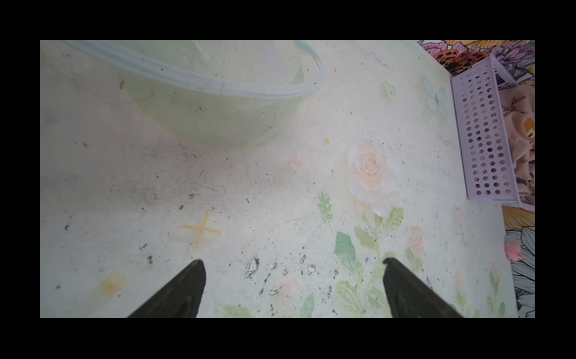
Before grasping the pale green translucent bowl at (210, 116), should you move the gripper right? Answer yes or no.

no

